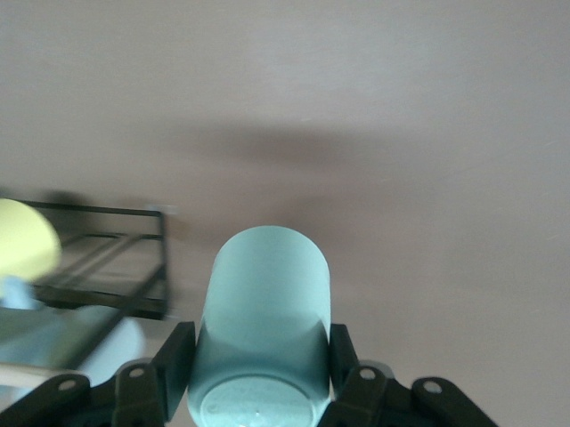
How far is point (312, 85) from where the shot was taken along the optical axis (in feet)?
1.051

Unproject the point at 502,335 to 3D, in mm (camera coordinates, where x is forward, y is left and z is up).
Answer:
(390, -246, -138)

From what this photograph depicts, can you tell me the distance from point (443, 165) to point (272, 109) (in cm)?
17.5

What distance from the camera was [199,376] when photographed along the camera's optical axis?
0.395 ft

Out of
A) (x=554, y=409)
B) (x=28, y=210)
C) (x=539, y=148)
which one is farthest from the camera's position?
(x=554, y=409)

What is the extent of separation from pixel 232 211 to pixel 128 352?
0.548 feet

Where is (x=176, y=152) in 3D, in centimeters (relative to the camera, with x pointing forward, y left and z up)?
(35.0, 11.2, 6.3)

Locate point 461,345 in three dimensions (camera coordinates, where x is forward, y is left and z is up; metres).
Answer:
(0.398, -0.203, -0.152)

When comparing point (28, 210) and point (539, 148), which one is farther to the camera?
point (539, 148)

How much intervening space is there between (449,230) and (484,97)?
0.433 feet

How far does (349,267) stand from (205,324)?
258 mm

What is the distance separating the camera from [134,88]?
1.091 feet

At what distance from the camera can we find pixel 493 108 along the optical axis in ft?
1.032

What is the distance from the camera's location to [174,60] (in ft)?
1.056

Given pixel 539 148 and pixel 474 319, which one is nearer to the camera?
pixel 539 148

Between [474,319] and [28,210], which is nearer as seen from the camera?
[28,210]

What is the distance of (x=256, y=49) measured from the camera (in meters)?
0.314

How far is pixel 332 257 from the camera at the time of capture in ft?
1.230

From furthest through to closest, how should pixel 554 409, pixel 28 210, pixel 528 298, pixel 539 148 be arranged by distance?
pixel 554 409, pixel 528 298, pixel 539 148, pixel 28 210

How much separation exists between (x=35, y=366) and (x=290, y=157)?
267 mm

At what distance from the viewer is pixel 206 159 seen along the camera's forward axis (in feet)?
1.149

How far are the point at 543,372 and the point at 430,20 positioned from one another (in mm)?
410

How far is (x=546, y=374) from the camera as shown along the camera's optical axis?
0.403 meters
